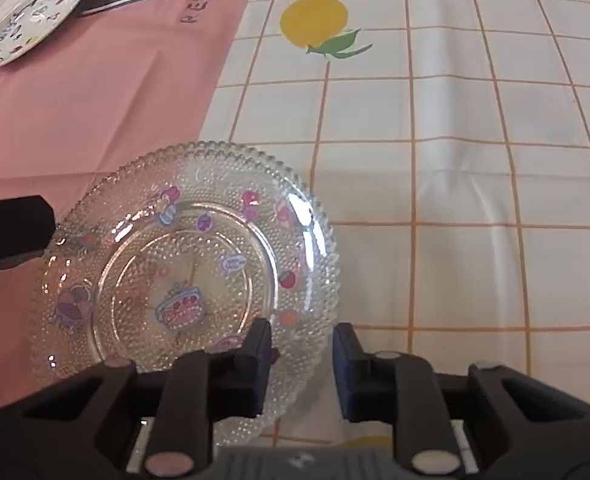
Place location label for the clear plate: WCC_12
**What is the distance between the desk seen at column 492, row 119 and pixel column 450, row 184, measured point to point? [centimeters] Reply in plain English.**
The distance is about 5 centimetres.

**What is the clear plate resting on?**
It is resting on a table covering that is part pink and part white with a grid pattern.

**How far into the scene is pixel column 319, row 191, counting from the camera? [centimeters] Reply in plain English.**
22 centimetres or so.

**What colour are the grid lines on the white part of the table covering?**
Orange-brown

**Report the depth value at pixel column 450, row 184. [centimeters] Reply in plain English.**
21 centimetres from the camera.

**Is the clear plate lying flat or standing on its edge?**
The clear plate is lying flat.

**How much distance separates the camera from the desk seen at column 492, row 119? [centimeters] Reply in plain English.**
Roughly 22 centimetres from the viewpoint.

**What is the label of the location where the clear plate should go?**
The clear plate should go to the location labelled WCC_12.

